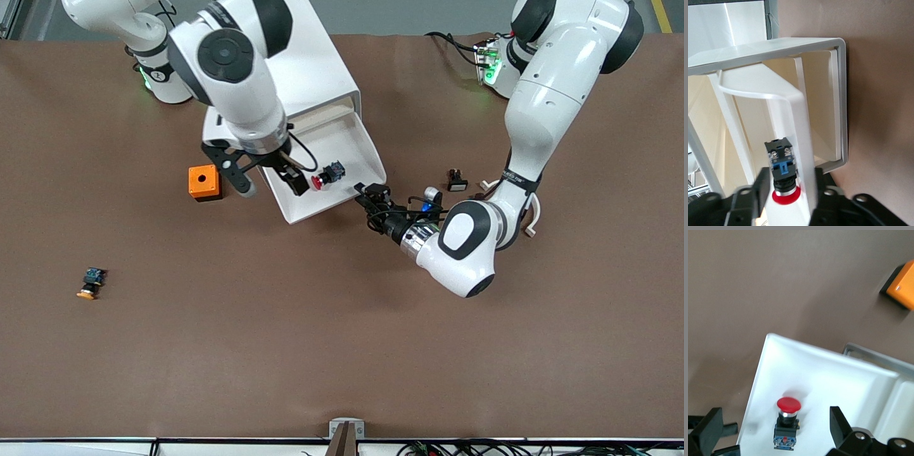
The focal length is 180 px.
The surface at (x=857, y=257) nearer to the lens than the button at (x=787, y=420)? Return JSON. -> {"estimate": false}
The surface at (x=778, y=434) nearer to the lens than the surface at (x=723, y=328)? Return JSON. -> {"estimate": true}
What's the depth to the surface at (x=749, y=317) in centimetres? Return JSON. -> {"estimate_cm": 42.1}
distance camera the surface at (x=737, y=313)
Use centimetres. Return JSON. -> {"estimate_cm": 41.6}
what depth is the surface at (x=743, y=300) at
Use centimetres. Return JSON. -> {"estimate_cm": 41.3}
